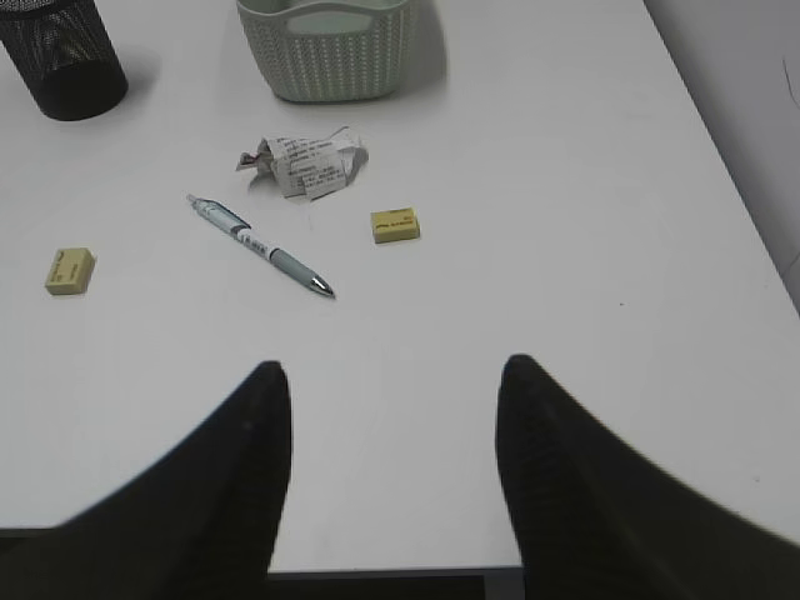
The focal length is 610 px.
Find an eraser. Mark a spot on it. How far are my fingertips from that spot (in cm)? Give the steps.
Where the fingertips would meet: pixel (396, 405), depth ≈ 12.1 cm
Eraser: pixel (393, 225), depth ≈ 43.8 cm
Ahead = object depth − fingertip depth = 43.8 − 12.1 = 31.7 cm
Right of the fingertips ≈ -0.5 cm
Down from the fingertips ≈ -6.2 cm
Total distance = √(ahead² + right² + down²) = √(31.7² + (-0.5)² + (-6.2)²) = 32.3 cm
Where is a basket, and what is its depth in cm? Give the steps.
Pixel: (340, 50)
Edges: (251, 51), (410, 51)
Size in the image = 410 − 251 = 159 px
Physical size ≈ 13.0 cm
Depth = focal length × physical size / size in the image = 610 × 13.0 / 159 = 49.9 cm
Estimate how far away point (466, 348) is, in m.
0.387
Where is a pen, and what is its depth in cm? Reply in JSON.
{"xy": [213, 211], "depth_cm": 45.4}
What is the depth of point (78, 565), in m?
0.060
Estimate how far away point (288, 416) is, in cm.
11.6
